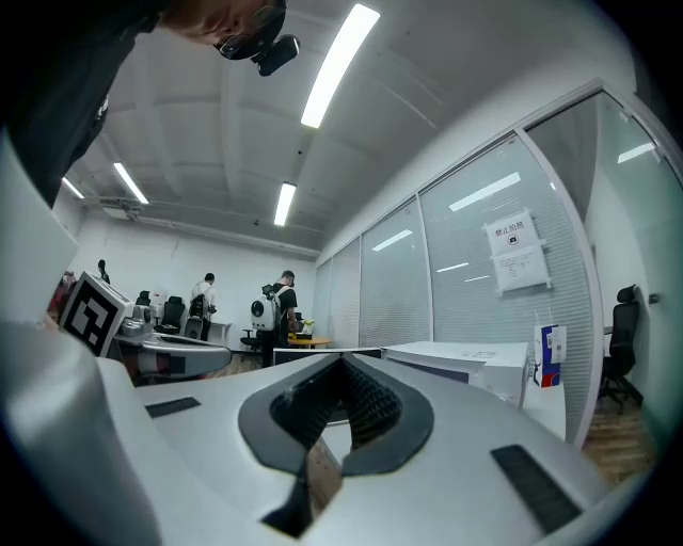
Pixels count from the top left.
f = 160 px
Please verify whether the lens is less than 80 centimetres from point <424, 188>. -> no
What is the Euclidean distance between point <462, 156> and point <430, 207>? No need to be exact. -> I get 0.56 metres.
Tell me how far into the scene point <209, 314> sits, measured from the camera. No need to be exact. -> Around 2.34 metres.
